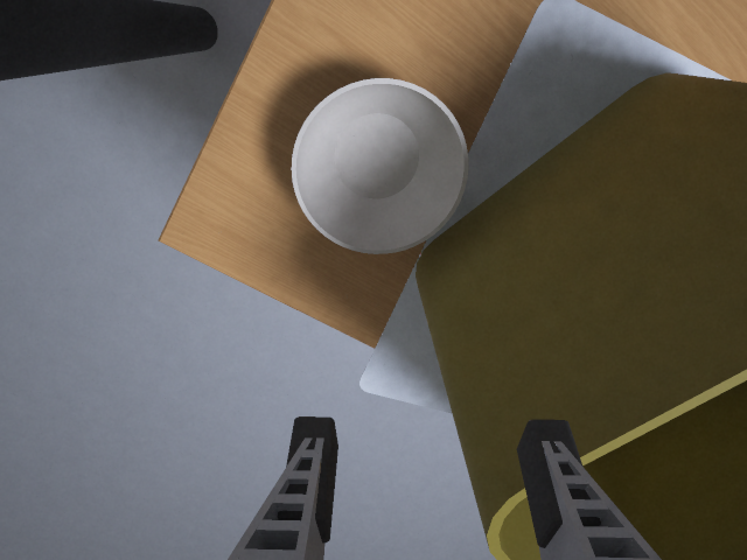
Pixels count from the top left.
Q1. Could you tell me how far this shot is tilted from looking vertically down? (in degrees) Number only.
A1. 29

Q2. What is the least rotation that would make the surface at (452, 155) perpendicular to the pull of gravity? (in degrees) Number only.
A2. 67

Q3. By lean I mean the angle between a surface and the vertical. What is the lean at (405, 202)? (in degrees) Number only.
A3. 42

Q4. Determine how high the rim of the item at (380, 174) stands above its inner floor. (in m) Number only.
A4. 0.050

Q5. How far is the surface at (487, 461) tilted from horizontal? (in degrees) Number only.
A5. 90

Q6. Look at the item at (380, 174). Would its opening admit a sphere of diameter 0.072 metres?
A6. Yes

